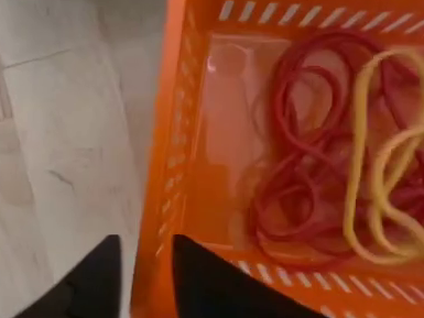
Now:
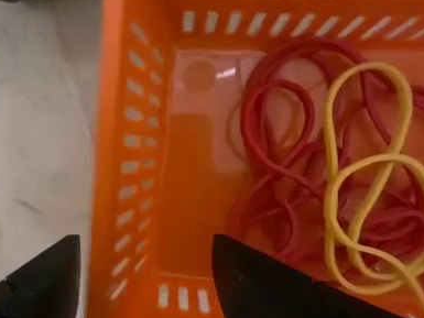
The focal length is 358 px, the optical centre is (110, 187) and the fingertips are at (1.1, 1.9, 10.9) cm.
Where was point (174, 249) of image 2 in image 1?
[200, 221]
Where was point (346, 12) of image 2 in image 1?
[373, 7]
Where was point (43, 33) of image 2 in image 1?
[84, 14]
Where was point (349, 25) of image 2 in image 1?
[374, 20]
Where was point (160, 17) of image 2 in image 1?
[204, 3]
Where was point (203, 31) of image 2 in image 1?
[238, 19]
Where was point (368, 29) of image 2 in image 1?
[390, 23]
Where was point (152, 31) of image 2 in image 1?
[197, 17]
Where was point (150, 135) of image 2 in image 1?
[186, 113]
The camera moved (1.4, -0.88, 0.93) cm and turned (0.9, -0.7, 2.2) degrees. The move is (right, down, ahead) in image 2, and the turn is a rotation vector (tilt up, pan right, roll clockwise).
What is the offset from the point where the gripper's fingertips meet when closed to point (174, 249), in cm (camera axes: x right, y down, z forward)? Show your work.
In image 1: (200, 221)
Lens distortion: small
Without the rotation = (200, 221) rotated by (-0.9, 0.7, -2.2) degrees = (206, 223)
Parallax in x = 206 − 174 = 32 px
Pixels from centre = 206 − 110 = 96 px
Depth = (focal length × move right − pixels from centre × move ahead) ÷ parallax = (358 × 1.4 − 96 × 0.93) ÷ 32 = (501.2 − 89.28) ÷ 32 = 411.92 ÷ 32 = 12.9 cm
Right of the camera = (x − centre x) × depth ÷ focal length = (174 − 110) × 12.9 ÷ 358 = 2.3 cm
Down from the camera = (y − centre y) × depth ÷ focal length = (249 − 187) × 12.9 ÷ 358 = 2.2 cm
From the fingertips = (right, down, depth) − fingertips = (2.3, 2.2, 12.9) − (1.1, 1.9, 10.9) = (1.2, 0.3, 2.0) cm
Between the fingers? no
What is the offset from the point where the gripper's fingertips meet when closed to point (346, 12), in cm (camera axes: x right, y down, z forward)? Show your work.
In image 1: (373, 7)
Lens distortion: small
Without the rotation = (373, 7) rotated by (-0.9, 0.7, -2.2) degrees = (371, 2)
Parallax in x = 371 − 346 = 25 px
Pixels from centre = 371 − 110 = 261 px
Depth = (focal length × move right − pixels from centre × move ahead) ÷ parallax = (358 × 1.4 − 261 × 0.93) ÷ 25 = (501.2 − 242.73) ÷ 25 = 258.47 ÷ 25 = 10.3 cm
Right of the camera = (x − centre x) × depth ÷ focal length = (346 − 110) × 10.3 ÷ 358 = 6.8 cm
Down from the camera = (y − centre y) × depth ÷ focal length = (12 − 187) × 10.3 ÷ 358 = -5.0 cm
From the fingertips = (right, down, depth) − fingertips = (6.8, -5.0, 10.3) − (1.1, 1.9, 10.9) = (5.7, -6.9, -0.6) cm
Between the fingers? no
